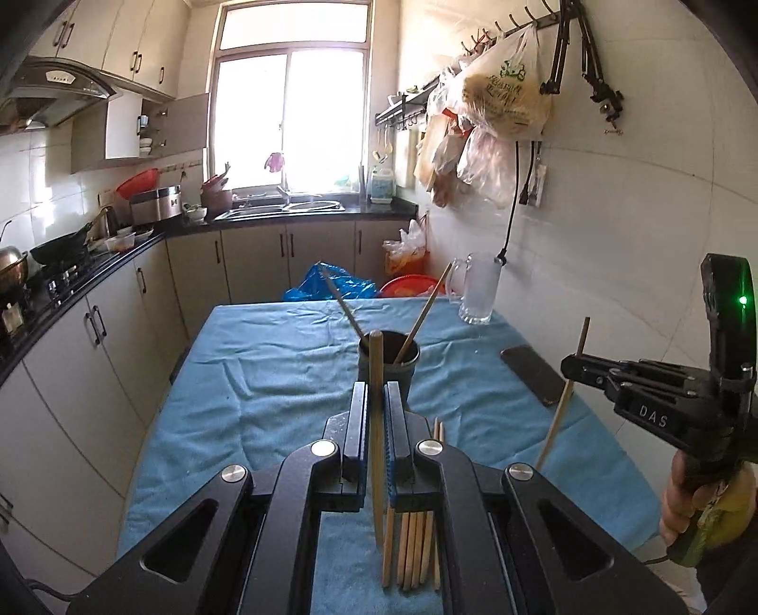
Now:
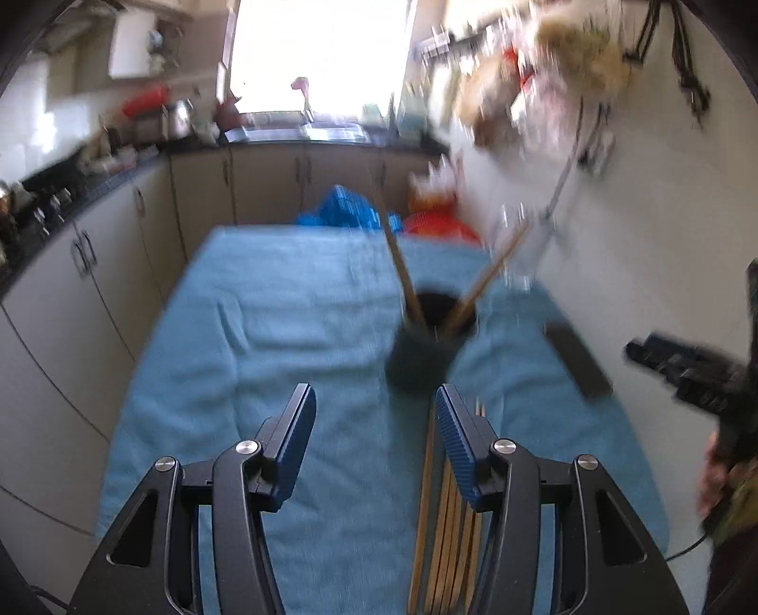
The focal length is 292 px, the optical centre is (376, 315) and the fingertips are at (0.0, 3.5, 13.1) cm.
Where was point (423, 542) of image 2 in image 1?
[392, 525]
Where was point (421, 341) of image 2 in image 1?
[377, 373]
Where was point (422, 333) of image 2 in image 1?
[376, 366]
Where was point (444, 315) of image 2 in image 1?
[398, 351]
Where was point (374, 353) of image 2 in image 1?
[347, 388]
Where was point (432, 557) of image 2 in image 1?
[401, 535]
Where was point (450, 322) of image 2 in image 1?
[398, 353]
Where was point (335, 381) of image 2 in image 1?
[318, 412]
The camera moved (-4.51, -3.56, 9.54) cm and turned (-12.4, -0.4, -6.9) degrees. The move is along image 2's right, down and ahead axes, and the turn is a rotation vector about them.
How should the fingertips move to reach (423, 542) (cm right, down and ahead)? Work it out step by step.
In image 1: (392, 525)
Lens distortion: too large to triangulate
Depth ≈ 19.8 cm
Right of the camera ≈ 4.1 cm
Down from the camera ≈ 20.2 cm
From the fingertips = (right, down, depth) - fingertips = (4.1, 20.2, 19.8) - (0.0, 3.5, 13.1) = (4.1, 16.7, 6.7) cm
Between the fingers? no
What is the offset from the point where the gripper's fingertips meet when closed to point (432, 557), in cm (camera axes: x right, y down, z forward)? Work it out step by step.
In image 1: (401, 535)
Lens distortion: too large to triangulate
Depth ≈ 18.7 cm
Right of the camera ≈ 4.9 cm
Down from the camera ≈ 21.4 cm
From the fingertips = (right, down, depth) - fingertips = (4.9, 21.4, 18.7) - (0.0, 3.5, 13.1) = (4.9, 17.9, 5.6) cm
Between the fingers? no
